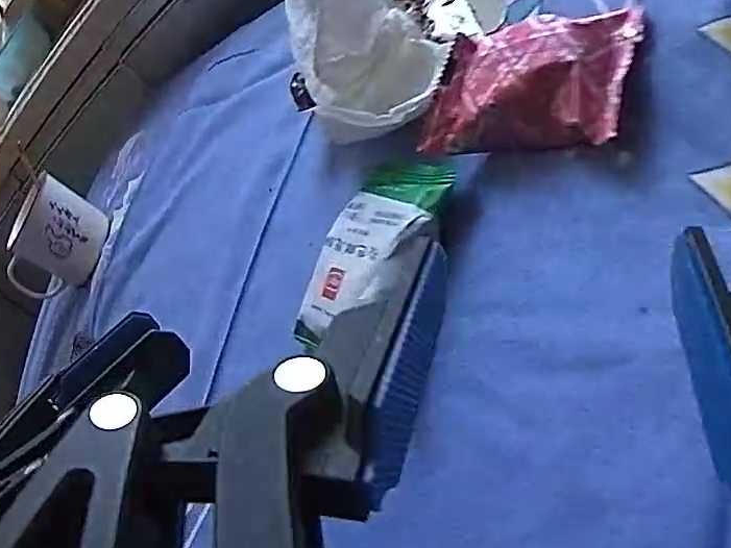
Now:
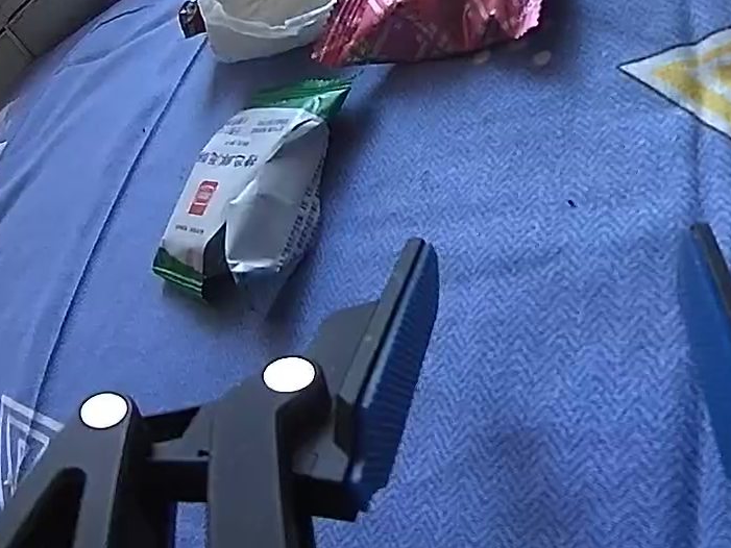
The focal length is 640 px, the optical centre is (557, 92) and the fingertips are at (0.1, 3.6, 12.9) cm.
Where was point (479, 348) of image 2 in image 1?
[565, 430]
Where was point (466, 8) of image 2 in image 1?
[552, 110]
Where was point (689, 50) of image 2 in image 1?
out of view
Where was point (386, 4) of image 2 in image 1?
[479, 104]
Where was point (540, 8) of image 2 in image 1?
[617, 116]
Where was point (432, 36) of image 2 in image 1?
[523, 133]
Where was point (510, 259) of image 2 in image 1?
[593, 356]
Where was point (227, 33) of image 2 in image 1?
[336, 122]
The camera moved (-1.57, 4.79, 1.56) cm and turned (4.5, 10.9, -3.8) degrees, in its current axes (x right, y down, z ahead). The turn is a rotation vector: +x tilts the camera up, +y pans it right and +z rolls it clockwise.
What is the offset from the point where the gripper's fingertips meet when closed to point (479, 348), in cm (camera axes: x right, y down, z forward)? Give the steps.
Same point in image 1: (565, 430)
Lens distortion: too large to triangulate
Depth by eye ≈ 13.2 cm
Right of the camera ≈ -1.7 cm
Down from the camera ≈ 5.6 cm
Offset = (right, down, depth) - fingertips = (-1.7, 5.6, 13.2) - (0.1, 3.6, 12.9) = (-1.8, 2.0, 0.3) cm
Would the fingertips close on that exact spot? no
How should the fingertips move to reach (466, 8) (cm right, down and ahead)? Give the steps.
Same point in image 1: (552, 110)
Lens distortion: small
With the camera's turn undone = (552, 110) rotated by (-4.5, -10.9, 3.8) degrees = (425, 157)
Disparity in y = 157 - 8 = 149 px
Pixels from centre = 157 - 92 = 65 px
Depth = (focal length * move down - pixels from centre * move ahead) / disparity = (640 * 4.79 - 65 * 1.56) / 149 = (3065.6 - 101.4) / 149 = 2964.2 / 149 = 19.9 cm
Right of the camera = (x - centre x) * depth / focal length = (466 - 557) * 19.9 / 640 = -2.8 cm
Down from the camera = (y - centre y) * depth / focal length = (8 - 92) * 19.9 / 640 = -2.6 cm
Offset = (right, down, depth) - fingertips = (-2.8, -2.6, 19.9) - (0.1, 3.6, 12.9) = (-2.9, -6.2, 7.0) cm
Would the fingertips close on that exact spot? no
